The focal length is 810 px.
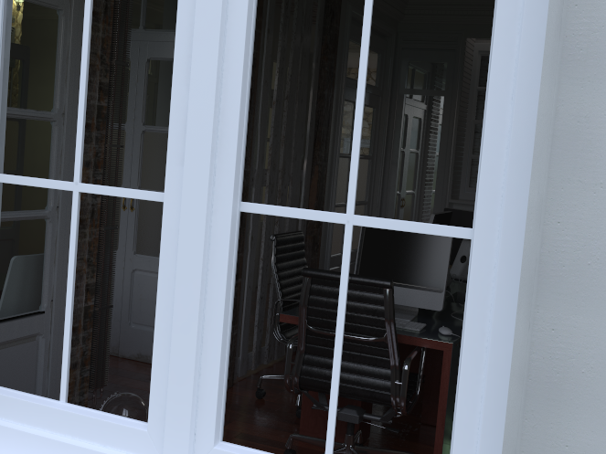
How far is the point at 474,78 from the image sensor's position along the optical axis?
7.49 meters

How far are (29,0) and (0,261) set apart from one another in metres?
1.09

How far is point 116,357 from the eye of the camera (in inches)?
223

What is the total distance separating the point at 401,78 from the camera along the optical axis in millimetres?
7428

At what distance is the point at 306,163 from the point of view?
235 inches

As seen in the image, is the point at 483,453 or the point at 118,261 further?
the point at 118,261

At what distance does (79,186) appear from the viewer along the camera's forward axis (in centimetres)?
204

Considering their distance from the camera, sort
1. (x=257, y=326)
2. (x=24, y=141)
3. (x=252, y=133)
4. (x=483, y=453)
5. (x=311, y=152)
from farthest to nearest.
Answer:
(x=311, y=152)
(x=257, y=326)
(x=252, y=133)
(x=24, y=141)
(x=483, y=453)

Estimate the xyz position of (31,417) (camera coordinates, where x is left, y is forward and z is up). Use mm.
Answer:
(699, 2106, -491)

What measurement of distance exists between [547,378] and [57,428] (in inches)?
47.8

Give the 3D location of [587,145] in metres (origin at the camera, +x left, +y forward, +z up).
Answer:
(-0.58, 1.64, 0.17)

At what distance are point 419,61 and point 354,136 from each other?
5859 mm

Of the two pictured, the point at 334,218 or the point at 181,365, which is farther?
the point at 181,365

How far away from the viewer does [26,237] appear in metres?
3.51

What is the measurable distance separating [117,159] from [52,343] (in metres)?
0.92

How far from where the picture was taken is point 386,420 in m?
3.78

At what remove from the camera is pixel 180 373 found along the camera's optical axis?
190cm

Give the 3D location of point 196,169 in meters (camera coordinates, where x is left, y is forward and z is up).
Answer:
(0.24, 1.85, 0.13)

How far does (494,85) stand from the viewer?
159 cm

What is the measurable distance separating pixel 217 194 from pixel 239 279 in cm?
329

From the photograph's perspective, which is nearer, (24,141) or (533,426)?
(533,426)

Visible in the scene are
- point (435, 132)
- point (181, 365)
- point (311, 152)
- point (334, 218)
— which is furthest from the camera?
point (435, 132)

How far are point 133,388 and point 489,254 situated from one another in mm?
3785
